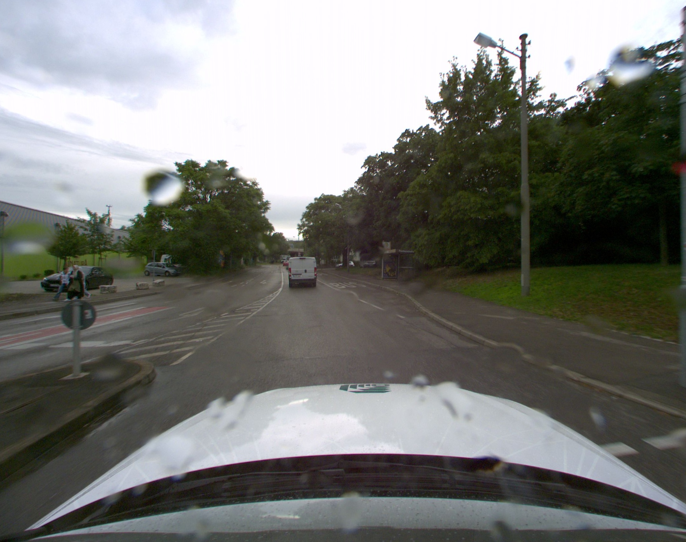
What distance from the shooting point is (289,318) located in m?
9.72

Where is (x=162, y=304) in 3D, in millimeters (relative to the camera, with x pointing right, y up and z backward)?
(-8101, -1503, -14383)

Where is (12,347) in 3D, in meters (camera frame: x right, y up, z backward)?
(-7.37, -1.68, -7.34)

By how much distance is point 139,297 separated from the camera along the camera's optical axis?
57.6 ft

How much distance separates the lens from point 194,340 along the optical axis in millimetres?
7123

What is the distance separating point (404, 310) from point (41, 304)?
50.1ft

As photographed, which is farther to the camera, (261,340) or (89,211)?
(89,211)

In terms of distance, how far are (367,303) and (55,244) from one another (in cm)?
3427

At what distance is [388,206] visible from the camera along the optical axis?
1095 inches

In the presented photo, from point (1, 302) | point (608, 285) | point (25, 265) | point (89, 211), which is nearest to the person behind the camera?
point (608, 285)

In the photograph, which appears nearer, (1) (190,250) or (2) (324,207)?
(1) (190,250)

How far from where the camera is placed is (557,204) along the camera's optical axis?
15.7 metres

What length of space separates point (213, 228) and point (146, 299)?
69.9 ft

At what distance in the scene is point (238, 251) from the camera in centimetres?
5265

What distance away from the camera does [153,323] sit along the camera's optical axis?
10020 mm

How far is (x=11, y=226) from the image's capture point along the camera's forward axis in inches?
1285

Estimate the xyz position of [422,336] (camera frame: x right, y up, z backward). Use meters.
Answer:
(1.74, -1.41, -6.56)

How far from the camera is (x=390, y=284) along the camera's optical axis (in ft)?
71.3

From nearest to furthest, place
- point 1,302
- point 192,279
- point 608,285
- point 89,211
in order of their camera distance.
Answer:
point 608,285
point 1,302
point 192,279
point 89,211

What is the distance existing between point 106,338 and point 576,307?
12403 millimetres

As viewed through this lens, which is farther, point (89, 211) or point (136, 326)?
point (89, 211)

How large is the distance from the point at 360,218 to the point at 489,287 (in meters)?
23.3

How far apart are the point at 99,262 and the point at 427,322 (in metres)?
55.5
